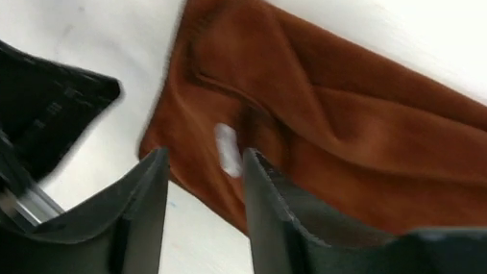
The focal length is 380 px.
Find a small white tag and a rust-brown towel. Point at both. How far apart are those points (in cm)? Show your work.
Small white tag: at (231, 163), depth ~ 20.6 cm
Rust-brown towel: at (398, 150), depth ~ 21.0 cm
Offset in the image plane ~ 9.3 cm
Depth offset = 21.0 - 20.6 = 0.4 cm
Straight-line distance = sqrt(offset in the image plane**2 + depth offset**2) = sqrt(9.3**2 + 0.4**2) = 9.3 cm
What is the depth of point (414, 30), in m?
0.203
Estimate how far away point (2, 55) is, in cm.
15.0
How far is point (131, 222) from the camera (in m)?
0.080
